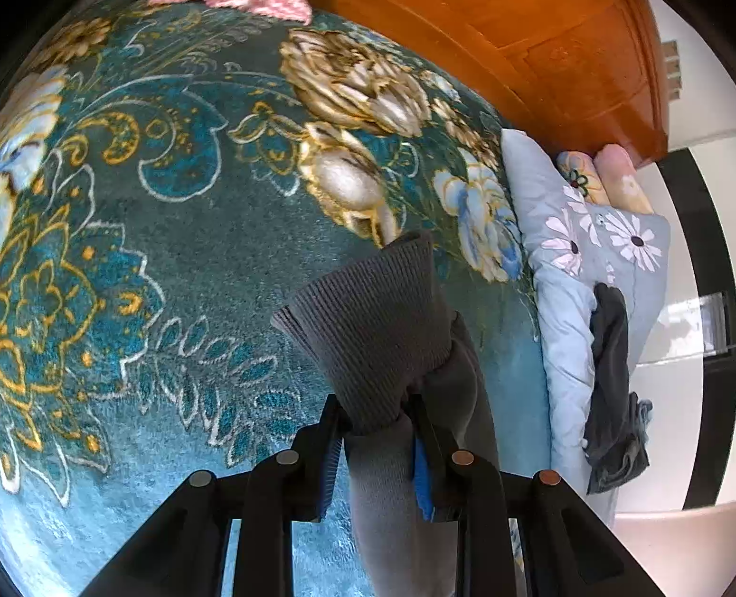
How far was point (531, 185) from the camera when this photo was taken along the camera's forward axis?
38.1cm

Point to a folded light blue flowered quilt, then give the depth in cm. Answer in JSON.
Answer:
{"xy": [556, 284], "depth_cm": 35.6}

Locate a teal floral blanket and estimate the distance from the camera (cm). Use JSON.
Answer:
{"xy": [176, 257], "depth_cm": 13.4}

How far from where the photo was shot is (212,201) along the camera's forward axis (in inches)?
6.02

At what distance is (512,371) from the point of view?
1.035ft

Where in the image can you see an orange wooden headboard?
[579,62]

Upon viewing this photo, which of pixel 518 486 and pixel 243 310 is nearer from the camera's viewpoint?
pixel 518 486

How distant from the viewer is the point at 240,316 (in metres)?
0.151

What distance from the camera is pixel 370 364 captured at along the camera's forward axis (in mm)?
103

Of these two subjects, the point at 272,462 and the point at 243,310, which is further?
the point at 243,310

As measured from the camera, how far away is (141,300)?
0.383 ft

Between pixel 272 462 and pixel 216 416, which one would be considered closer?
pixel 272 462

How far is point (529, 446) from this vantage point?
317 millimetres

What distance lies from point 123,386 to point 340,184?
7.95 inches

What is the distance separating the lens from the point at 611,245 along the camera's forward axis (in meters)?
0.570

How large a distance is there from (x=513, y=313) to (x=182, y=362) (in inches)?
14.14

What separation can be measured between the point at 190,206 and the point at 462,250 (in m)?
0.261

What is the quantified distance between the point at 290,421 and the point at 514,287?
1.095ft

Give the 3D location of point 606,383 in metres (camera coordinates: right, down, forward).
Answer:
(0.433, 0.143, 0.380)

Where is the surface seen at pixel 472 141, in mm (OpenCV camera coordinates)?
(161, -250, 391)
